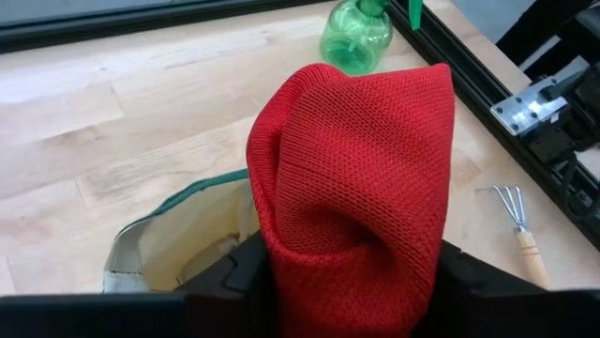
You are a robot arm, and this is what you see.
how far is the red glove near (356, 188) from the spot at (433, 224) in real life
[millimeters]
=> 19 millimeters
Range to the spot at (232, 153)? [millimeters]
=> 311 millimeters
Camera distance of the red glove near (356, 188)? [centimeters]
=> 6.4 centimeters
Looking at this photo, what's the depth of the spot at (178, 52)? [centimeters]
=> 35.5 centimeters
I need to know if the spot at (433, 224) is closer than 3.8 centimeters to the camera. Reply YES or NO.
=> NO
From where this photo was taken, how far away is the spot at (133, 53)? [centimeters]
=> 33.8 centimeters
